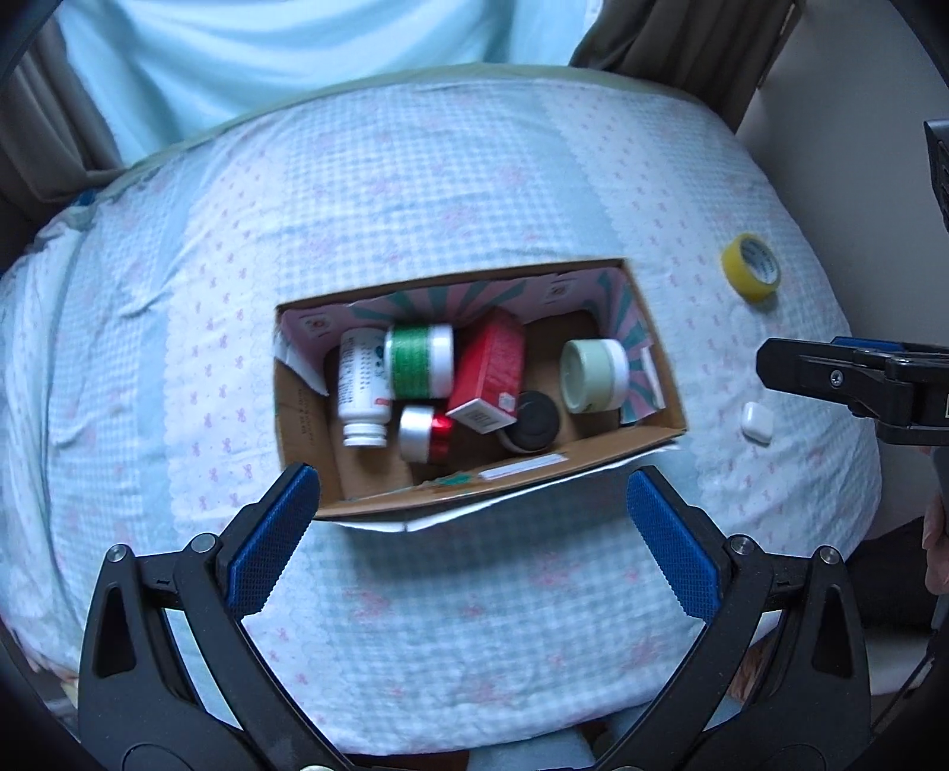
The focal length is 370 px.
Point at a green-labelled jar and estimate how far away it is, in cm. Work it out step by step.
Pixel: (418, 360)
Endpoints: (418, 325), (420, 400)
Size in pixels = √((420 − 418)² + (400 − 325)²) = 75 px
Physical size ≈ 6.0 cm
Distance = focal length × physical size / size in pixels = 370 × 6.0 / 75 = 29.6 cm
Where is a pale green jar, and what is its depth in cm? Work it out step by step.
Pixel: (593, 375)
Endpoints: (593, 338), (596, 412)
Size in pixels = √((596 − 593)² + (412 − 338)²) = 74 px
Physical size ≈ 6.2 cm
Distance = focal length × physical size / size in pixels = 370 × 6.2 / 74 = 31.0 cm
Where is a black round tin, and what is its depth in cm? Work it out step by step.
Pixel: (537, 421)
Endpoints: (516, 453), (549, 397)
Size in pixels = √((549 − 516)² + (453 − 397)²) = 65 px
Physical size ≈ 5.4 cm
Distance = focal length × physical size / size in pixels = 370 × 5.4 / 65 = 30.7 cm
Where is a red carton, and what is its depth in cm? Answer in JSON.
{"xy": [489, 370], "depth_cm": 27.9}
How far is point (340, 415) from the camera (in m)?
0.285
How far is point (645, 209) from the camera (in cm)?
42.0
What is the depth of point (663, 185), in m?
0.439
